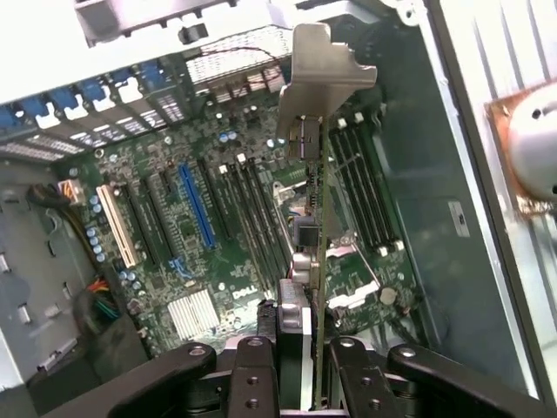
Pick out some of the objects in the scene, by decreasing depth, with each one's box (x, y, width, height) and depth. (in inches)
1. silver round metal part: [507, 84, 50, 118], 15.5 in
2. silver round metal part: [379, 287, 19, 19], 15.4 in
3. green motherboard: [56, 91, 360, 265], 14.4 in
4. silver heatsink: [168, 290, 52, 50], 14.3 in
5. black cable bundle: [26, 184, 72, 86], 11.3 in
6. silver round metal part: [292, 253, 20, 18], 5.8 in
7. silver round metal part: [292, 269, 18, 15], 5.8 in
8. silver round metal part: [399, 347, 17, 11], 4.0 in
9. silver round metal part: [189, 347, 16, 9], 4.0 in

